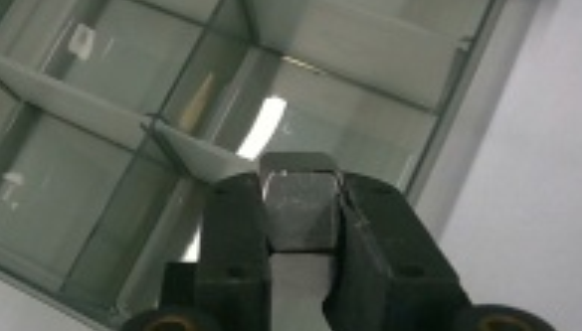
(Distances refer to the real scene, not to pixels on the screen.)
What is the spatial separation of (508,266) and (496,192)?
0.022 m

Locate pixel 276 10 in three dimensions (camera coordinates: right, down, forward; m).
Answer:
(-0.004, -0.044, 0.183)

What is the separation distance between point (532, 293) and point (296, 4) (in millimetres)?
102

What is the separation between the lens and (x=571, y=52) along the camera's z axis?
0.203m

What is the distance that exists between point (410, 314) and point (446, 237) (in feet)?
0.421

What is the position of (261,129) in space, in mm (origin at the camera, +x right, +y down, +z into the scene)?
(-10, -11, 200)

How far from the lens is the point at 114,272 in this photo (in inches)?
6.95

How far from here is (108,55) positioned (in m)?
0.212

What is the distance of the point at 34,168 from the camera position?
20.2 centimetres

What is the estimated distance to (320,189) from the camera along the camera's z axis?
9.1cm

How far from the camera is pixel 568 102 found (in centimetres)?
19.8

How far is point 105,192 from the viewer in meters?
0.198

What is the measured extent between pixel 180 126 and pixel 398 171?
0.065m

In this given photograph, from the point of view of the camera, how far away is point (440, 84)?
0.593ft

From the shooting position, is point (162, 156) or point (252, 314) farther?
point (162, 156)

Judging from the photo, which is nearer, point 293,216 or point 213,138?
point 293,216

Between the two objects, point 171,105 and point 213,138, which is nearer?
point 171,105
